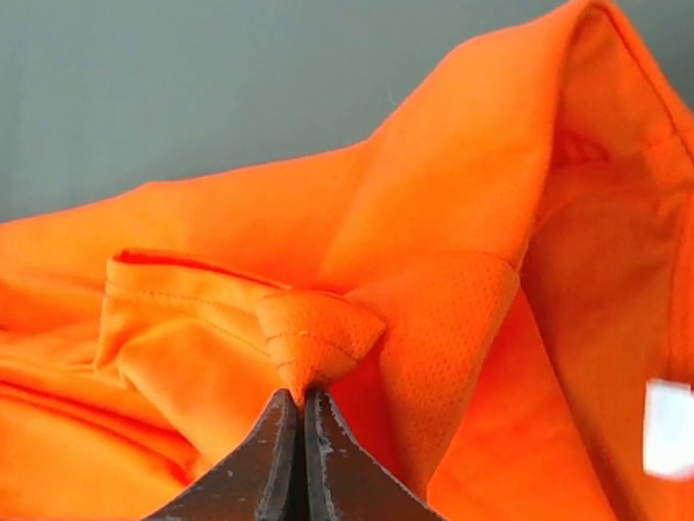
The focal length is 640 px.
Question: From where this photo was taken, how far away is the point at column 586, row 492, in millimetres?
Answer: 194 mm.

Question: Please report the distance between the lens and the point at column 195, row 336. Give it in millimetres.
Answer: 251 mm.

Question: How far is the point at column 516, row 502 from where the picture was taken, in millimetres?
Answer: 203 mm.

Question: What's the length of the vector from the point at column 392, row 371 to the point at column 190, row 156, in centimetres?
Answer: 21.3 cm.

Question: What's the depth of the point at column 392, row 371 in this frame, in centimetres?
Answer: 15.6 cm.

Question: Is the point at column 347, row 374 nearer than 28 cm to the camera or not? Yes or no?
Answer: Yes.

